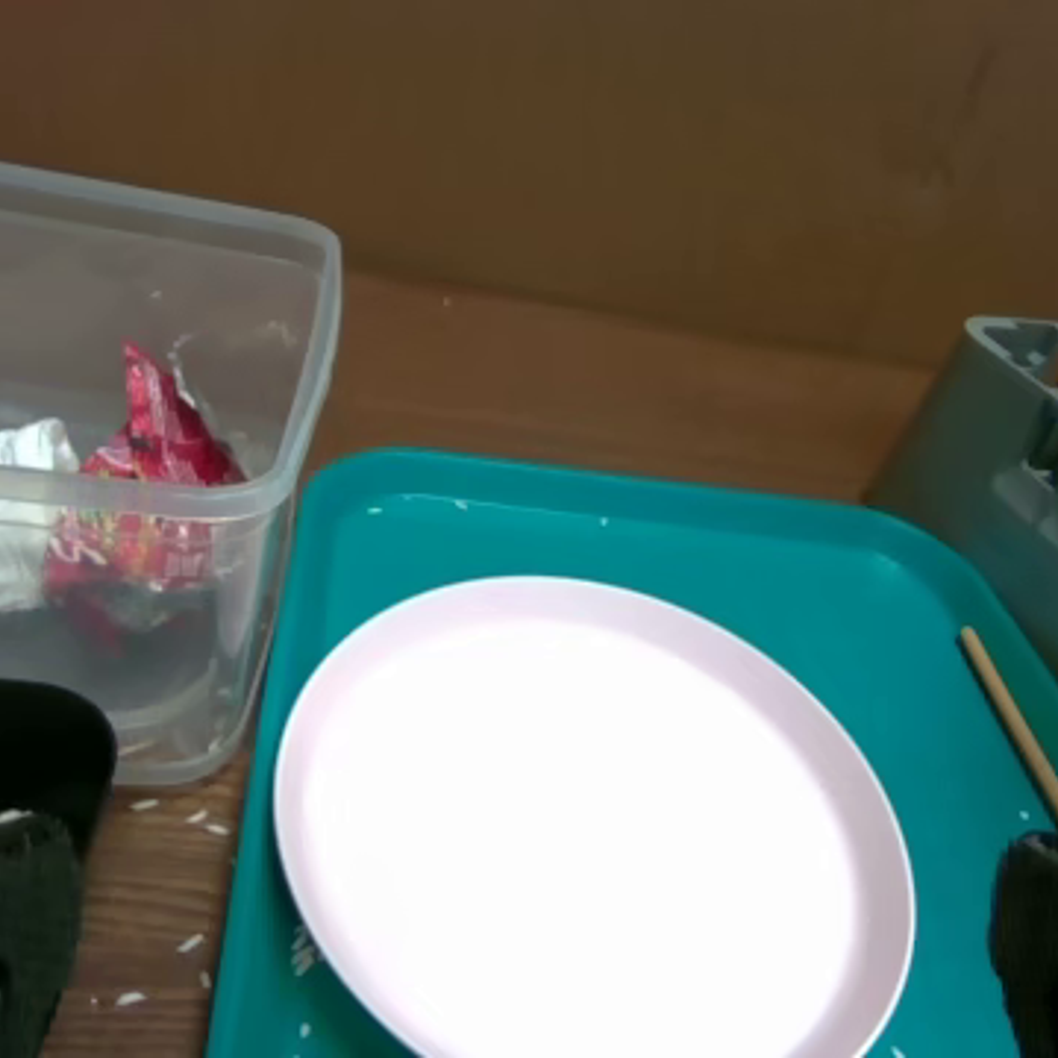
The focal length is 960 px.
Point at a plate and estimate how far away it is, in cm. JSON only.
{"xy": [592, 839], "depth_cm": 28.4}
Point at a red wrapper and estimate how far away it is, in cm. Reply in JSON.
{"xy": [130, 559], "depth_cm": 22.8}
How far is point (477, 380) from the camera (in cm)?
51.5
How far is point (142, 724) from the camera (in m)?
0.26
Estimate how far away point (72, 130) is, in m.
0.54
